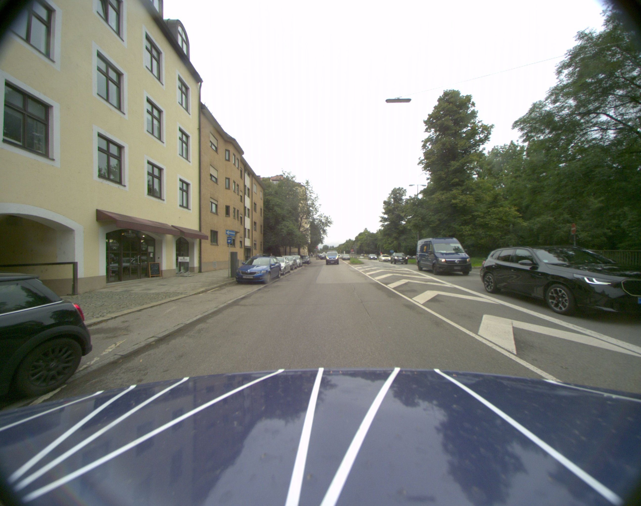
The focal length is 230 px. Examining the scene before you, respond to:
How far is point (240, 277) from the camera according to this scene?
37.7 feet

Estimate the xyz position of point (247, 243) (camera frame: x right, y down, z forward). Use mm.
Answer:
(-9691, -1604, 29429)

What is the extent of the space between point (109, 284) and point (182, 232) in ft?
15.6

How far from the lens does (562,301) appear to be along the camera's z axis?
17.1ft

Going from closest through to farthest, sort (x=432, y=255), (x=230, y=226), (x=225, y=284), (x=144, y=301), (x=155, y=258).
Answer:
(x=144, y=301)
(x=225, y=284)
(x=155, y=258)
(x=432, y=255)
(x=230, y=226)

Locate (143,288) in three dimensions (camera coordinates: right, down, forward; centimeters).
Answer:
(-822, 152, 1039)

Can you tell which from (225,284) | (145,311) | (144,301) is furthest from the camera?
(225,284)

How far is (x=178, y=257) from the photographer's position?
49.7 ft

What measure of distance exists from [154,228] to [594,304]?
16.0m

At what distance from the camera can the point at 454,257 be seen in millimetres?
14150

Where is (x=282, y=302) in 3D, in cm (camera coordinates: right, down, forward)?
(-140, 167, 801)

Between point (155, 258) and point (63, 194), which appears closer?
point (63, 194)

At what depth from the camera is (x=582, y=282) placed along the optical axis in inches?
193

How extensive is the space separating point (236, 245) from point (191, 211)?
9.05m

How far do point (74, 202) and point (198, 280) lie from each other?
20.8 feet

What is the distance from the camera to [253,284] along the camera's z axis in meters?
12.6

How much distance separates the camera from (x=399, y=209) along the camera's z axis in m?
48.6

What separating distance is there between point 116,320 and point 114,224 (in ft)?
21.4

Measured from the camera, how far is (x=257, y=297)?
9163 mm

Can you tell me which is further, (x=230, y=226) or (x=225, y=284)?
(x=230, y=226)

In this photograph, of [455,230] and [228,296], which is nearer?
[228,296]

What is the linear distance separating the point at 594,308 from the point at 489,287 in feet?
10.7

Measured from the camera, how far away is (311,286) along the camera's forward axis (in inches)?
452
